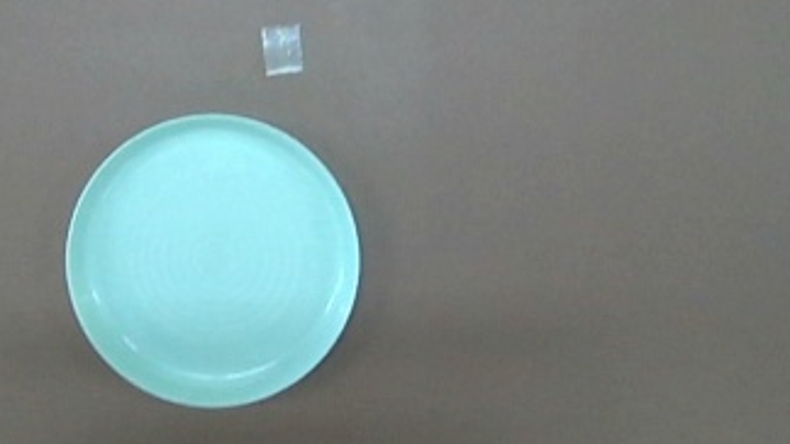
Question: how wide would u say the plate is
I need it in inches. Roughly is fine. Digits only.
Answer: 7

